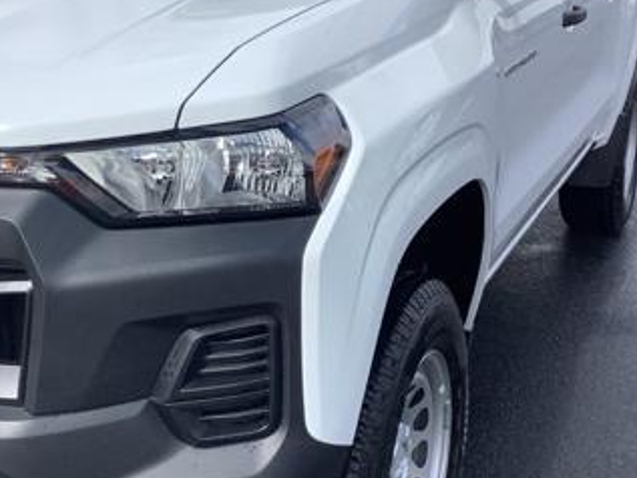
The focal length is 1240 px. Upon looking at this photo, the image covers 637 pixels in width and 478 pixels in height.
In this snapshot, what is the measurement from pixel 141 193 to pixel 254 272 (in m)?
0.23

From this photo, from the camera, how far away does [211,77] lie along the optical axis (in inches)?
83.0

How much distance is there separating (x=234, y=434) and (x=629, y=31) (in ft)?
13.3

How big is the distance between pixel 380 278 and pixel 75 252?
1.97 ft

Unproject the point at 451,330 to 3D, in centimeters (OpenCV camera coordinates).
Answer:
(29, 20, 278)

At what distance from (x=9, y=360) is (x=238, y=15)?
34.3 inches

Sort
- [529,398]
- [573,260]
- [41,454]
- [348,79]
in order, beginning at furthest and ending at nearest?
1. [573,260]
2. [529,398]
3. [348,79]
4. [41,454]

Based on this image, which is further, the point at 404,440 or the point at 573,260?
the point at 573,260

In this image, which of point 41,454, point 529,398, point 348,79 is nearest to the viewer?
point 41,454

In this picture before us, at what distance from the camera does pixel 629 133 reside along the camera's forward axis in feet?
19.6

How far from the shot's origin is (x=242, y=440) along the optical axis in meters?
2.05

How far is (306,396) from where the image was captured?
2.07 metres

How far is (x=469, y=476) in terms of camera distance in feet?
12.1

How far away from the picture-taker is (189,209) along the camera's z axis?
2.03 m

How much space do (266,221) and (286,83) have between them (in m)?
0.26

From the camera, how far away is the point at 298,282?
6.70 feet

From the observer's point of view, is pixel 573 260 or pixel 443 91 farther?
pixel 573 260

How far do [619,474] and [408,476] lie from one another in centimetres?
113

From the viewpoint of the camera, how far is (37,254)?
6.33 ft

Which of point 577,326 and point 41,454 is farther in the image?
point 577,326

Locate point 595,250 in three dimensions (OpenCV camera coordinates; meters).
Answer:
(1.31, 0.05, 5.99)

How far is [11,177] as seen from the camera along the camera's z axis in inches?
77.3

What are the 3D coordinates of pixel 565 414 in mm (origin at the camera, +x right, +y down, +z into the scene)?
(810, 577, 4151)
